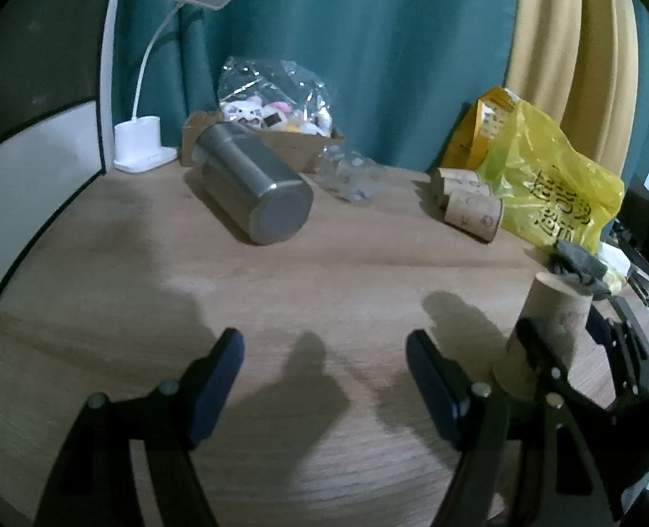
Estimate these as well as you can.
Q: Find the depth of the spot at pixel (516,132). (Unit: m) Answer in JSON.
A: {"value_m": 0.359}
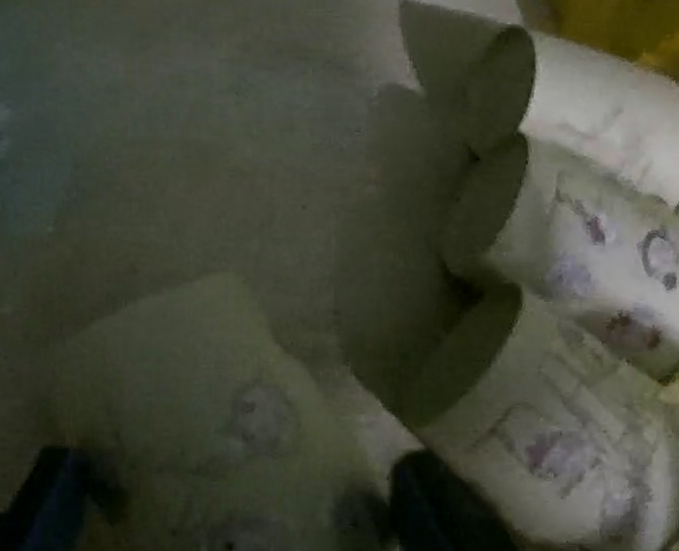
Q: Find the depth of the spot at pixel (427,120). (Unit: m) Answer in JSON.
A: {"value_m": 0.231}
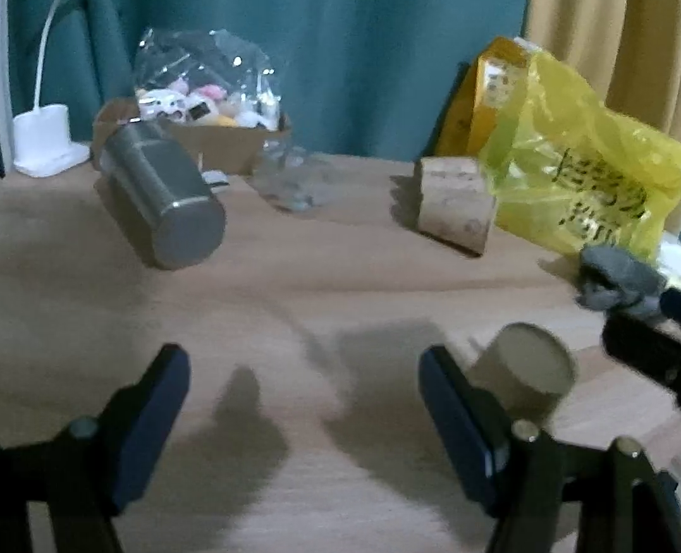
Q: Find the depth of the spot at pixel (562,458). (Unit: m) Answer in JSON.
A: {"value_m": 0.068}
